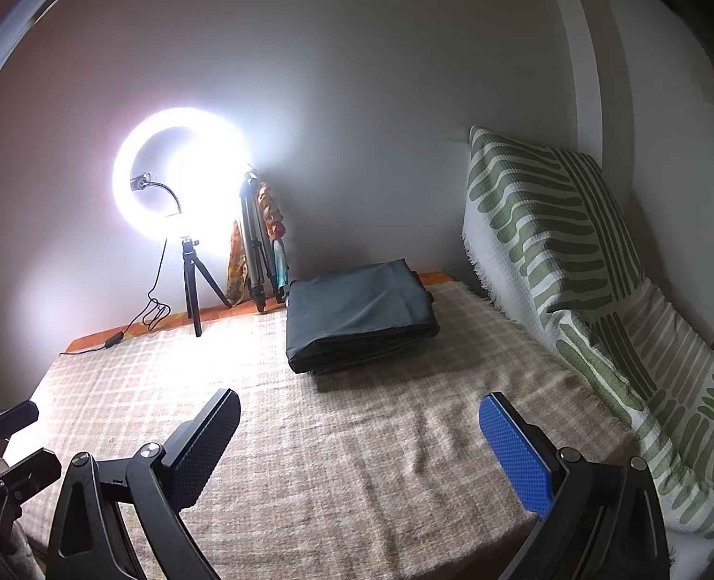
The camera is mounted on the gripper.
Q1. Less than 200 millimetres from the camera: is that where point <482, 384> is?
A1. nope

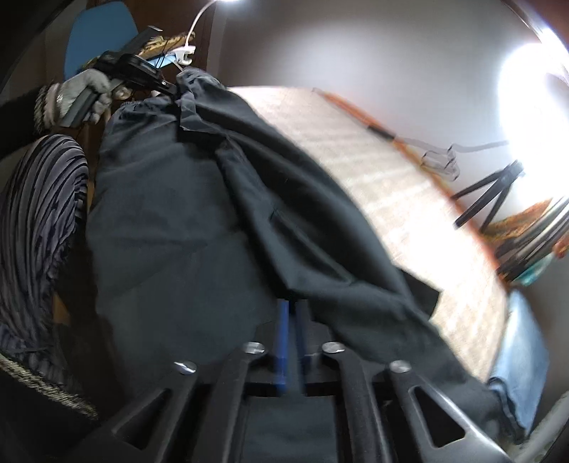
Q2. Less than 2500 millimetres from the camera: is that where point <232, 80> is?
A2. yep

